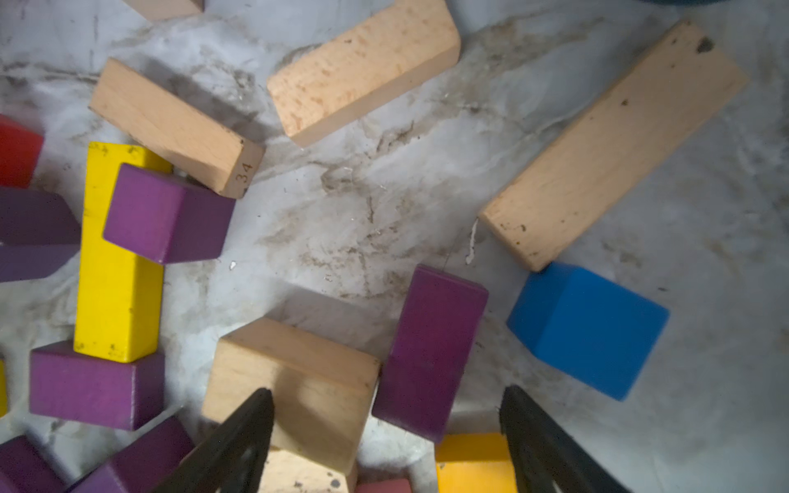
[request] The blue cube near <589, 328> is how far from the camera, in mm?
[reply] 83 millimeters
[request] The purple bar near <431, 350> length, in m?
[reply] 0.059 meters
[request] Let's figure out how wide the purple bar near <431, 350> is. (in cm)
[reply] 2.8 centimeters
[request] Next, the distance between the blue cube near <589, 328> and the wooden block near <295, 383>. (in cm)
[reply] 9.7 centimeters
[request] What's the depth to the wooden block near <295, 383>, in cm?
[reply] 9.7 centimeters
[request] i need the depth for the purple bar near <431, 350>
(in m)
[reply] 0.105 meters
